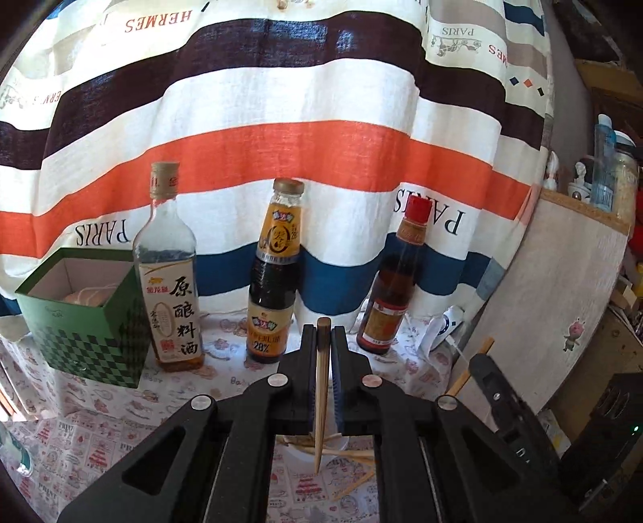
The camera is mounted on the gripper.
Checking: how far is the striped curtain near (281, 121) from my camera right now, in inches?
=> It's roughly 8.9 in from the lens.
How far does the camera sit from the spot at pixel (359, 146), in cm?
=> The spot at pixel (359, 146) sits about 19.9 cm away.
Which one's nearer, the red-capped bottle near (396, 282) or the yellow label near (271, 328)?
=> I'd say the yellow label.
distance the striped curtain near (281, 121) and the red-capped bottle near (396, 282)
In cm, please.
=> Roughly 26.2 cm.
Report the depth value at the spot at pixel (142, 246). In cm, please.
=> Roughly 19.7 cm from the viewpoint.
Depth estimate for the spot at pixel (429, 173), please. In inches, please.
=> Its depth is about 12.1 in.
